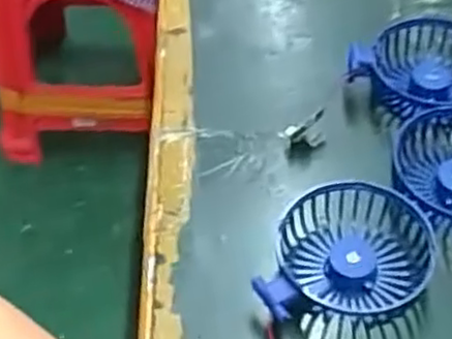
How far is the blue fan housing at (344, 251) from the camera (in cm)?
43.0
